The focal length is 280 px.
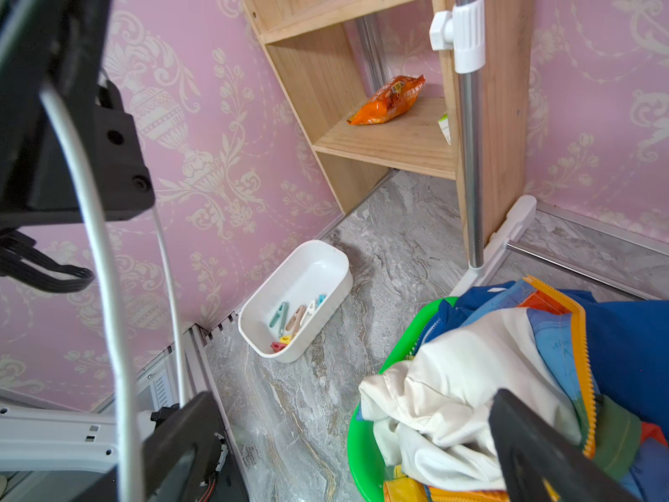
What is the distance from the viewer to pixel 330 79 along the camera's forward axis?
2.105 feet

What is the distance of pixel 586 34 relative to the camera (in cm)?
36.9

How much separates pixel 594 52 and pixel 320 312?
0.572 metres

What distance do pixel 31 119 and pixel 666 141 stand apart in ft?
2.081

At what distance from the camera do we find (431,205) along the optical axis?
2.241 ft

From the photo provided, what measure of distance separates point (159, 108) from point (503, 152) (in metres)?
0.605

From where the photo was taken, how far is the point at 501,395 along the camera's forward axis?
0.088 m

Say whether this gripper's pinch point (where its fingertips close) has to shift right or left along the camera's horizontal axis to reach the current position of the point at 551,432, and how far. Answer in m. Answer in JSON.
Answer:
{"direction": "right", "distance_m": 0.051}

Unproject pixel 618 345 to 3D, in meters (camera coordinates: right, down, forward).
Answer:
(0.263, 0.082, 0.248)

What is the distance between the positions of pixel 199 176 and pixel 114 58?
210mm

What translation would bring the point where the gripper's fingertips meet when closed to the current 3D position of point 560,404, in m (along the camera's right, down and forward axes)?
(0.170, 0.062, 0.115)

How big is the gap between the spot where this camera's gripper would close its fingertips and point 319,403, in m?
0.450

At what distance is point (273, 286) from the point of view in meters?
0.649

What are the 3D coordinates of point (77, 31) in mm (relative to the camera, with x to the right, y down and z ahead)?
(-61, -49, 70)

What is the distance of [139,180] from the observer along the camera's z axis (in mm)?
136

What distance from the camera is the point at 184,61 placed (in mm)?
511

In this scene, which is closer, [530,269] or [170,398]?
[530,269]

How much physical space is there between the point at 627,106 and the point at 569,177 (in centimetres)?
14.6

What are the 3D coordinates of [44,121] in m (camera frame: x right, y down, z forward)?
(-0.086, -0.036, 0.087)

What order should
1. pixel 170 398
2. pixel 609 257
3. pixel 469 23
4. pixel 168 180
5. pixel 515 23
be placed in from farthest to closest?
pixel 170 398 > pixel 168 180 > pixel 609 257 > pixel 515 23 > pixel 469 23

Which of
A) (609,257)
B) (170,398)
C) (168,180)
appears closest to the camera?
(609,257)

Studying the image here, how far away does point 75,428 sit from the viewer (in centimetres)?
36.5

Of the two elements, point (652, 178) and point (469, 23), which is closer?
point (469, 23)

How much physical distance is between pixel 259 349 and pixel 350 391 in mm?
184

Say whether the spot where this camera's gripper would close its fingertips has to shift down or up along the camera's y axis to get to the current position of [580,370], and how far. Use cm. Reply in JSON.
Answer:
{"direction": "down", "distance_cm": 3.5}

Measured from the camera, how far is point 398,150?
504mm

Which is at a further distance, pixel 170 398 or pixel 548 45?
pixel 170 398
